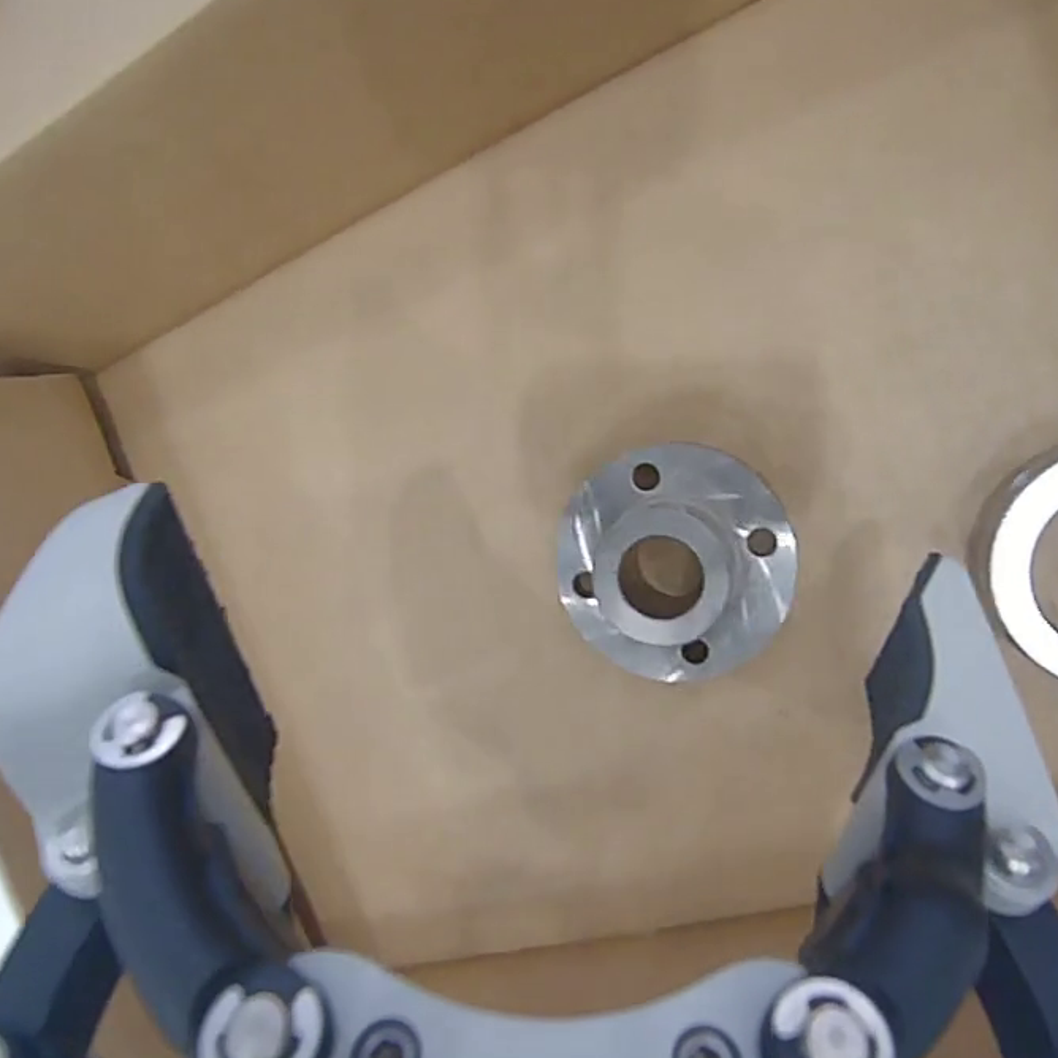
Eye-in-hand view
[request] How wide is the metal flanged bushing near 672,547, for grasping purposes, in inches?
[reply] Approx. 2 in
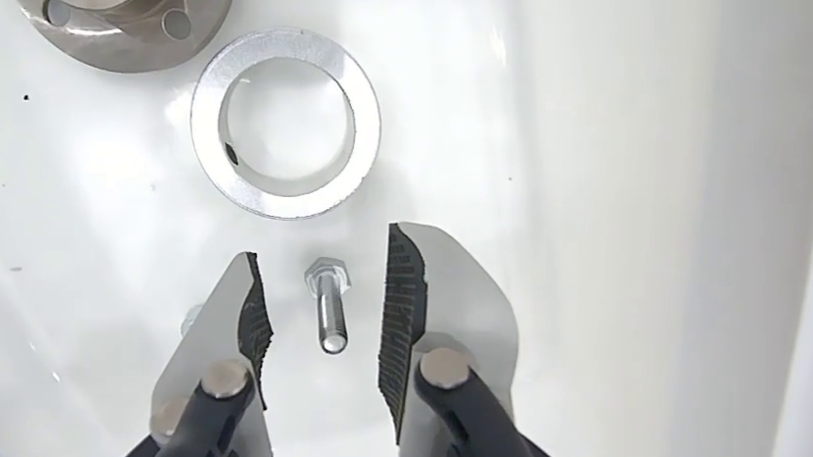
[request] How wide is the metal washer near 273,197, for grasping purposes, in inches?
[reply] Approx. 2 in
